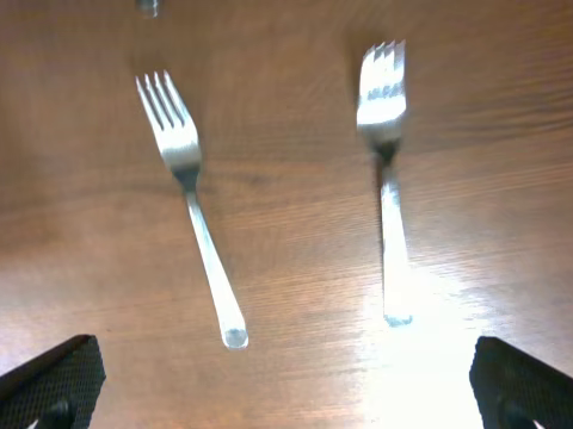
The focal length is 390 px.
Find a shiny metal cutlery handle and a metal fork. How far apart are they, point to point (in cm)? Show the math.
Shiny metal cutlery handle: at (227, 305), depth ≈ 27.8 cm
Metal fork: at (176, 136), depth ≈ 25.0 cm
Difference across the image ≈ 12.0 cm
Depth difference = 27.8 - 25.0 = 2.8 cm
Total distance = sqrt(difference across the image^2 + depth difference^2) = sqrt(12.0^2 + 2.8^2) = 12.3 cm
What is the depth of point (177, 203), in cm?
26.1
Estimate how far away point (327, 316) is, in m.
0.28
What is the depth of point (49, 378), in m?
0.07
